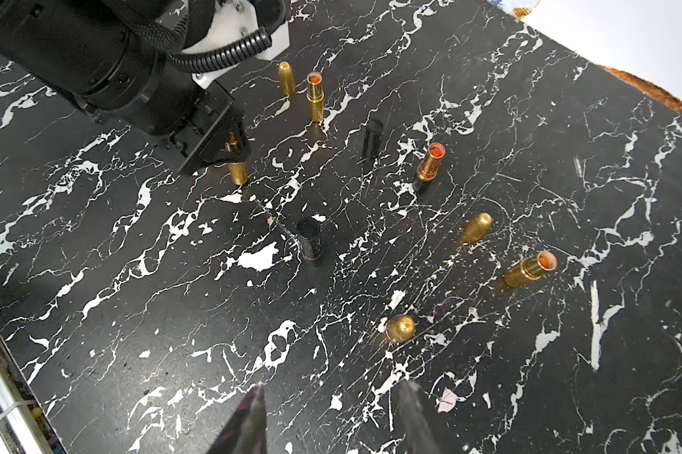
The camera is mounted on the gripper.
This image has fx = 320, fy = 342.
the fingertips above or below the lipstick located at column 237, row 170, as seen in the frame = below
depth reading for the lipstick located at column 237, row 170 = 34.0 cm
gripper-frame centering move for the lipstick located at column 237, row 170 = left: 10.6 cm / down: 2.3 cm
